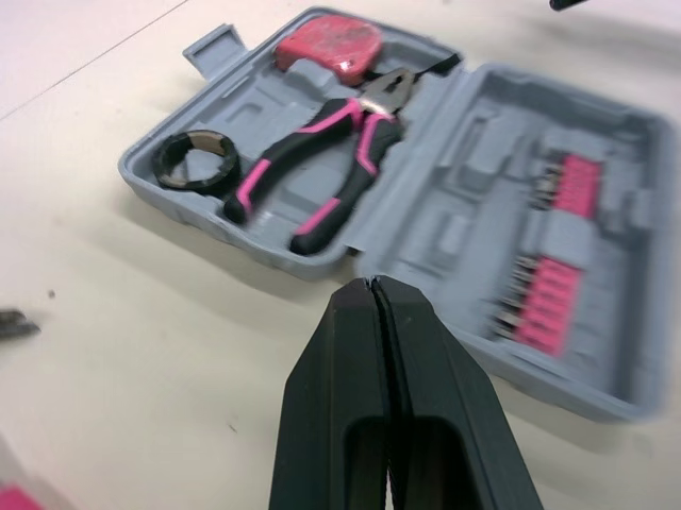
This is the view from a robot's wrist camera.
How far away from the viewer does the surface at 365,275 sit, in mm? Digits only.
173
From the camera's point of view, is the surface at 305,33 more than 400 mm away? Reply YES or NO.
NO
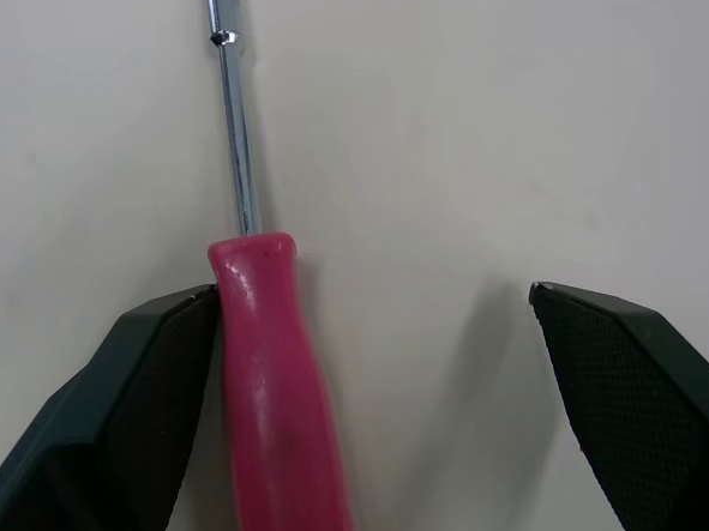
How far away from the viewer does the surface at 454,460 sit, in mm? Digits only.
100
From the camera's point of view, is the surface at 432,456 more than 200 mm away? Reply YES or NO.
NO
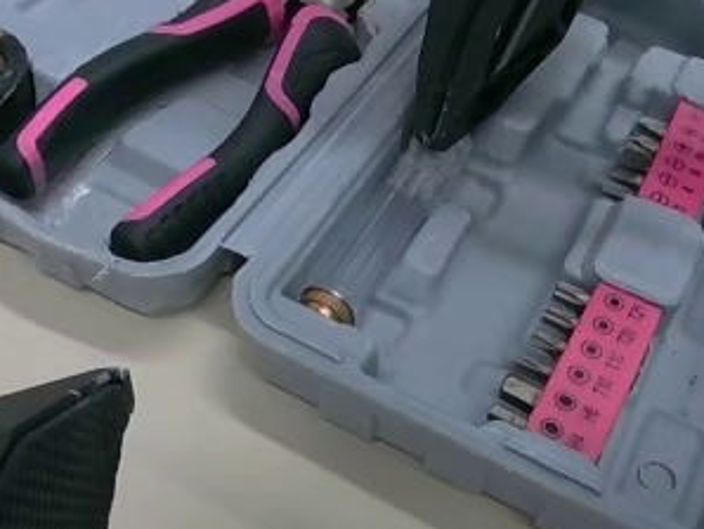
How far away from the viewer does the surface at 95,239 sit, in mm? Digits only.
219
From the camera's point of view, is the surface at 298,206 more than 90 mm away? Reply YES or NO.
YES
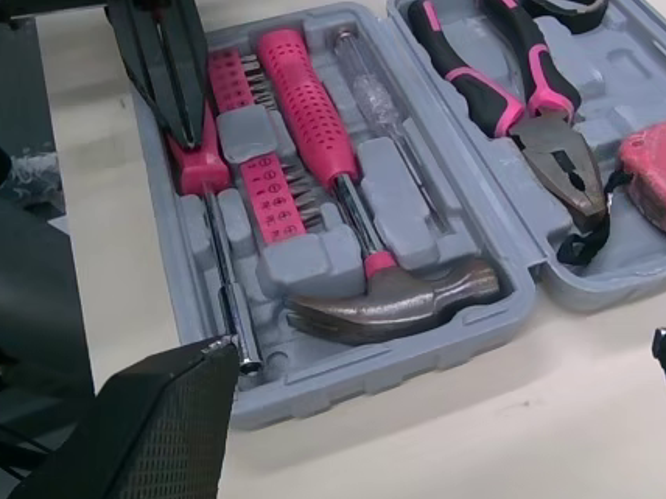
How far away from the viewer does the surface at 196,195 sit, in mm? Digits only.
260
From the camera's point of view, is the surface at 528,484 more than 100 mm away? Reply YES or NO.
YES
